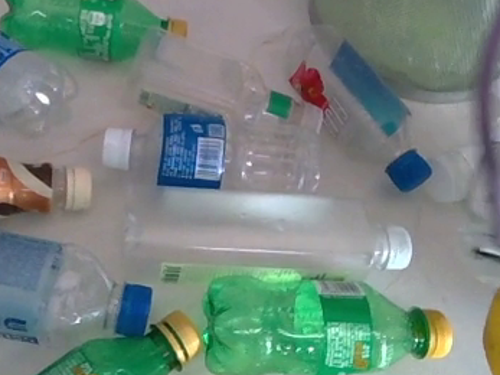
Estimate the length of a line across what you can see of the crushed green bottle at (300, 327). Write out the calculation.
Real span ≈ 15.9 cm
Opposite edges: (208, 327), (450, 327)
Span in the image = 450 - 208 = 242 px
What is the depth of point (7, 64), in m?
0.43
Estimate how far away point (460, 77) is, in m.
0.52
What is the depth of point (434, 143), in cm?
51.4
